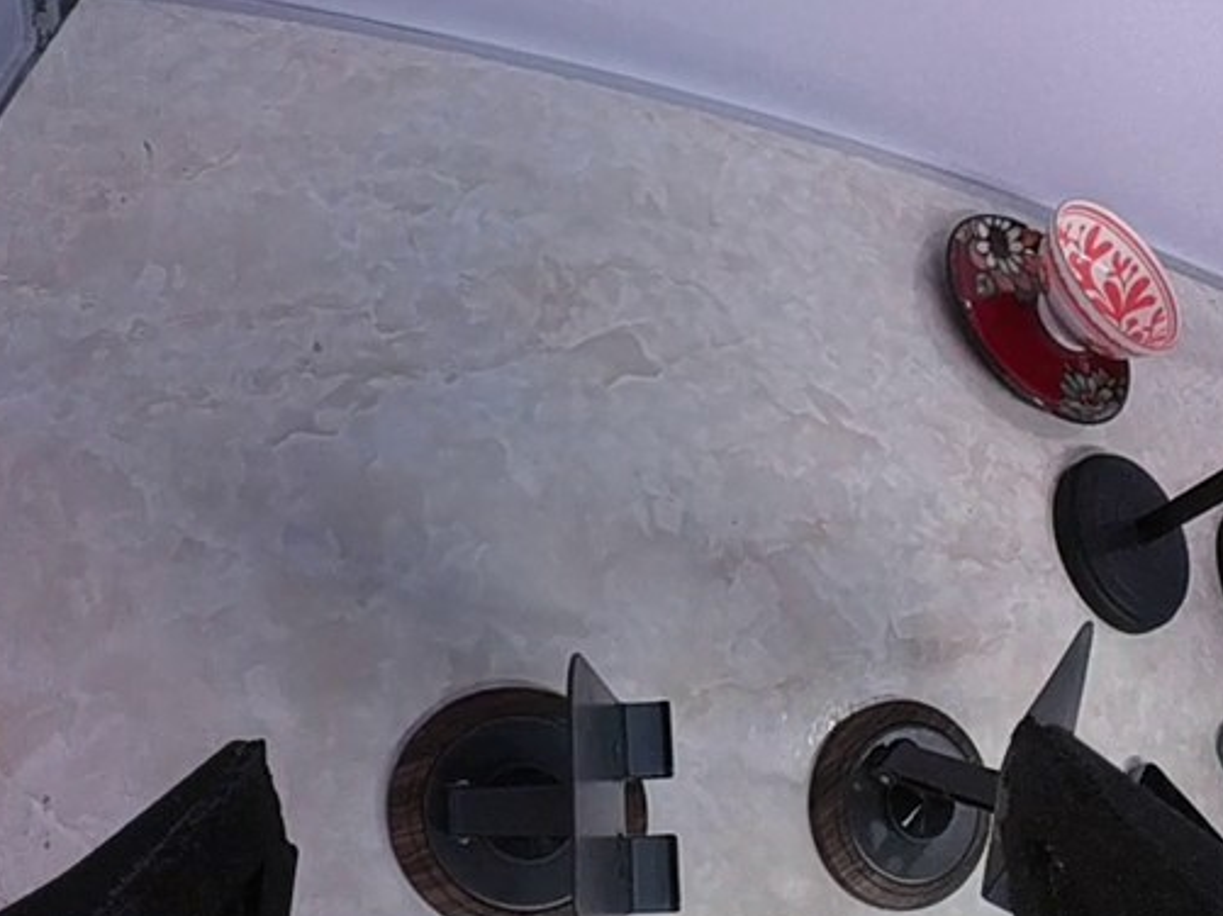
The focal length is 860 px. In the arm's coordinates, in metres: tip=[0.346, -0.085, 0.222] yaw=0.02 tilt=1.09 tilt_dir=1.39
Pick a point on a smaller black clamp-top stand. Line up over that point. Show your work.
Smaller black clamp-top stand: at (515, 792)
Spot straight below the gripper: (429, 843)
Offset right in the image ≈ 0.022 m
Offset up in the image ≈ 0.017 m
Image right, in the arm's axes = (cos(yaw), sin(yaw)) = (cos(0.02), sin(0.02)) = (1.000, 0.020)
Image up, in the arm's axes = (-sin(yaw), cos(yaw)) = (-0.020, 1.000)
Move = offset right * image right + offset up * image up = 0.022 * (1.000, 0.020) + 0.017 * (-0.020, 1.000) = (0.022, 0.017) m
New position = tip + move = (0.346, -0.085) + (0.022, 0.017) = (0.368, -0.068) m
Distance to move = sqrt(0.022^2 + 0.017^2) = 0.028 m
Lined up to begin with (within 0.02 m)? 0.028 >= 0.02, so no
